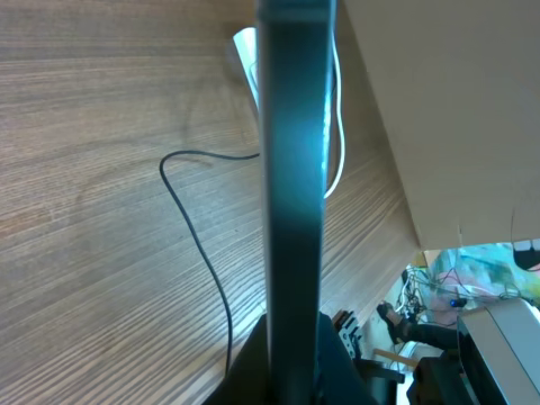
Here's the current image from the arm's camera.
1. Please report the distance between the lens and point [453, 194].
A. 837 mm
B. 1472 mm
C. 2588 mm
A
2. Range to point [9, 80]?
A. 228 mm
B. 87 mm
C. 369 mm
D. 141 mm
C
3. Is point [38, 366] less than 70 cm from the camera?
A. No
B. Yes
B
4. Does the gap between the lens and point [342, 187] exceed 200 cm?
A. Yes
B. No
B
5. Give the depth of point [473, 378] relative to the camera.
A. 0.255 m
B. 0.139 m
B
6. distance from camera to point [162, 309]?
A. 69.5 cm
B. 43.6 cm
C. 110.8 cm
B
